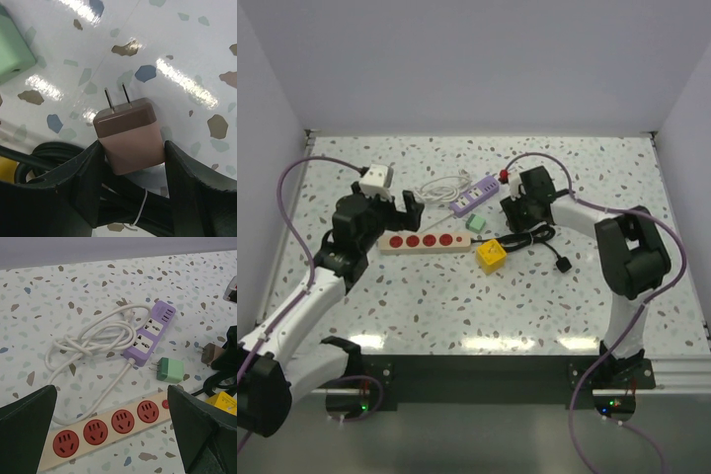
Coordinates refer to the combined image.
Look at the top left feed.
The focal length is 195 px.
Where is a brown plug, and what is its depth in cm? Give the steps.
Pixel: (130, 135)
Edge pixels: (97, 138), (155, 118)
Apparent size = sqrt((155 - 97)**2 + (138 - 118)**2) = 61 px
Actual size ~ 4.0 cm
Distance = focal length * actual size / apparent size = 195 * 4.0 / 61 = 12.8 cm
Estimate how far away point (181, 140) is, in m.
0.157
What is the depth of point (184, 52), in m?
0.139
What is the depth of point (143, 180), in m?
0.167
